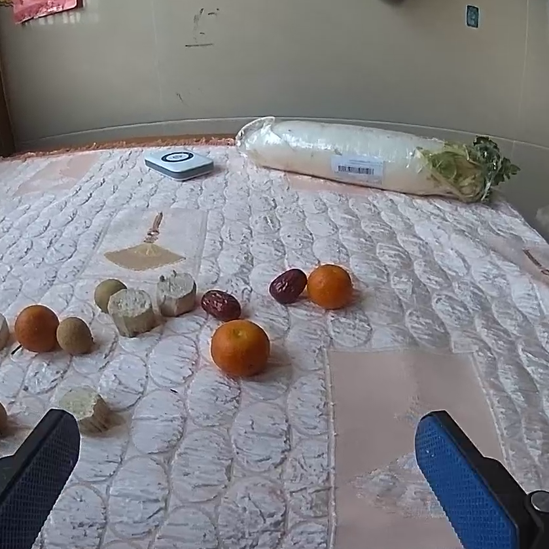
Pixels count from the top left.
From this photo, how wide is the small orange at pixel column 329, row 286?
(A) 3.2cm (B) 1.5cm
(A)
